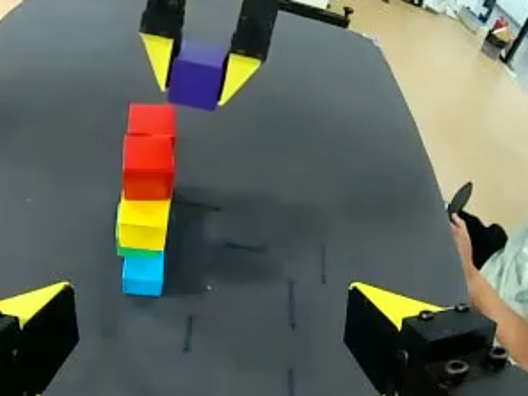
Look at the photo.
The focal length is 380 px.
### If this image were displayed mirrored, would the red cube at pixel (x=148, y=153) show up on the left or right half?
right

### If a waterline drawn on the image rose steadily from its bottom edge, which of the red cube at pixel (x=148, y=153) or the purple cube at pixel (x=200, y=64) would it reach first?
the red cube

